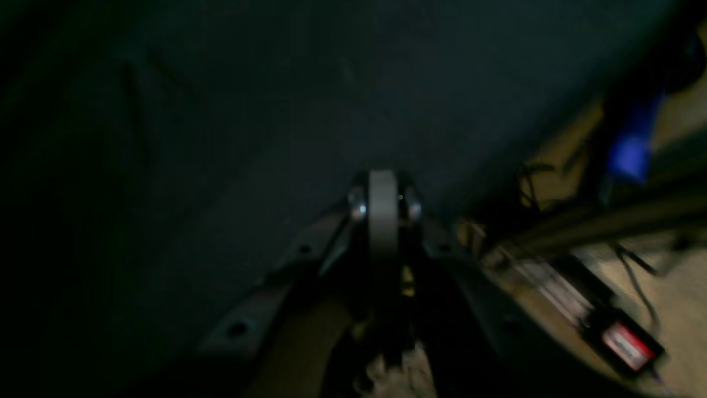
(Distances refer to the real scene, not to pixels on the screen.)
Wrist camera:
* **the point at x=199, y=175 / the point at x=83, y=60 distance:** 10.6cm
* **distance from camera to the point at x=83, y=60:** 21.3cm
* **which nearer the point at x=221, y=174 vs the point at x=697, y=340:** The point at x=221, y=174
* **nearer item, the point at x=282, y=15 vs the point at x=600, y=57:** The point at x=600, y=57
* **distance the point at x=600, y=57 to the point at x=130, y=292:** 25.3cm
* **range to the point at x=130, y=292:** 18.1cm
